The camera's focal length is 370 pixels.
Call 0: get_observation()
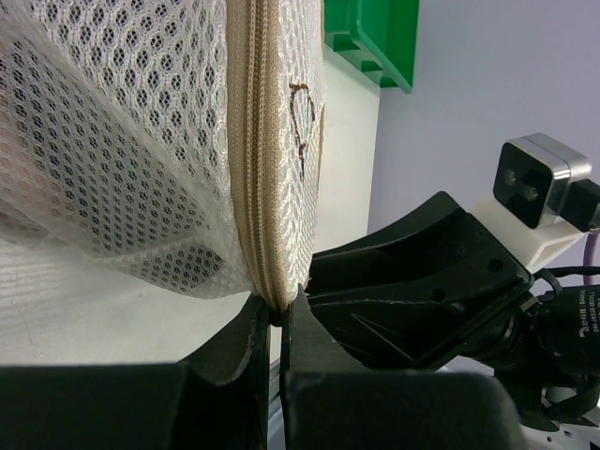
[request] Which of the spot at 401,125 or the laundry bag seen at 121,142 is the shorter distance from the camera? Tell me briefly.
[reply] Pretty sure it's the laundry bag seen at 121,142.
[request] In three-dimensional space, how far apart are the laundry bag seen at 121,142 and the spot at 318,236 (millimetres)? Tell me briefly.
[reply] Roughly 403mm.
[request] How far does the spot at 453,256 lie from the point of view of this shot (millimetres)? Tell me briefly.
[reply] I'd estimate 223mm.
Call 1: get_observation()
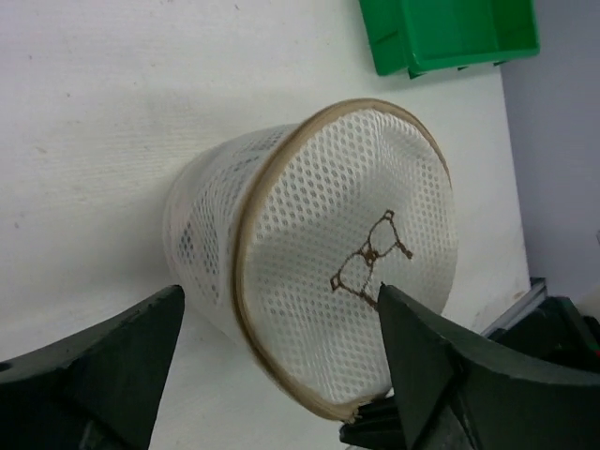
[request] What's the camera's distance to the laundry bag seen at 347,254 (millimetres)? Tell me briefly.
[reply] Somewhere near 197mm.
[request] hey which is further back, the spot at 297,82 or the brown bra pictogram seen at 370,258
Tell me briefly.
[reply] The spot at 297,82 lies farther out.
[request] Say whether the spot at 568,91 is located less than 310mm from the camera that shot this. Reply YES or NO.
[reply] NO
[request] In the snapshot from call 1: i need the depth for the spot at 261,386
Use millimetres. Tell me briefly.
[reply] Depth: 323mm.
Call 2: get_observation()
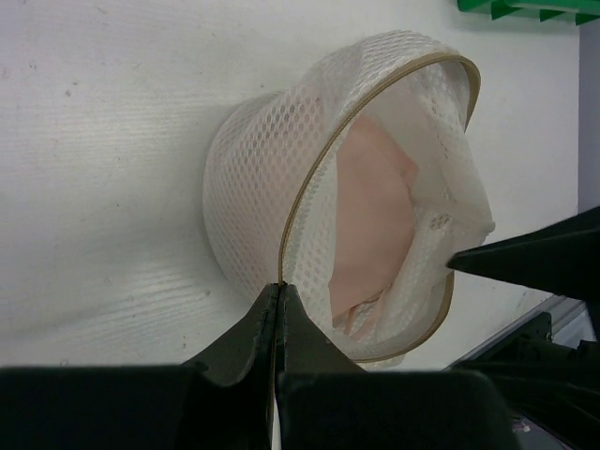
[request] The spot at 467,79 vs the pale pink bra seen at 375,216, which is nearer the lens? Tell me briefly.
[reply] That's the spot at 467,79.
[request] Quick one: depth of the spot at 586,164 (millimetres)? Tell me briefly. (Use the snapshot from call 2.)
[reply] That's 629mm.
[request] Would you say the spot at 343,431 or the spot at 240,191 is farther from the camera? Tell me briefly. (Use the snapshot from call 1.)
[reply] It would be the spot at 343,431.
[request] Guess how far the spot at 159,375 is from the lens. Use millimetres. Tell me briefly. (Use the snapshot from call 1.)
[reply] I'd estimate 119mm.
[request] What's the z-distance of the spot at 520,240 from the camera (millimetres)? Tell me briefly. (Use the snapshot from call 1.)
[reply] 667mm from the camera.
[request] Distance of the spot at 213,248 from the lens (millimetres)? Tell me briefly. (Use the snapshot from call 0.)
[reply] I'd estimate 137mm.
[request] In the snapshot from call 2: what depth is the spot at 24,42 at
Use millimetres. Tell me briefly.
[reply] 178mm, roughly.
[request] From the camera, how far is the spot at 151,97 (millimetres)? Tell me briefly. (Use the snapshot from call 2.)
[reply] That's 213mm.
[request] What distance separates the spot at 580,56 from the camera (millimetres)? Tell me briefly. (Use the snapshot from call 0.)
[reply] About 637mm.
